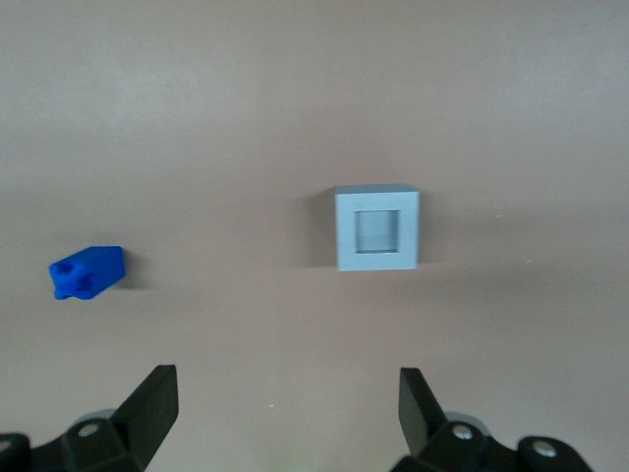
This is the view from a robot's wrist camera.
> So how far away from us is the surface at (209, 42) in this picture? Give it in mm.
456
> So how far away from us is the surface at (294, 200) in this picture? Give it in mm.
502
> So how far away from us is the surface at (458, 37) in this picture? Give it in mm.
449
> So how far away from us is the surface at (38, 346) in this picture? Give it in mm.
562
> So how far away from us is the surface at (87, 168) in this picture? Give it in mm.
496
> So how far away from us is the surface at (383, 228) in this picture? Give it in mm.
439
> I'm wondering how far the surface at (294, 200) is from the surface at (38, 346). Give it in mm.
446
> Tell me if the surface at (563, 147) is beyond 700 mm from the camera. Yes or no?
no
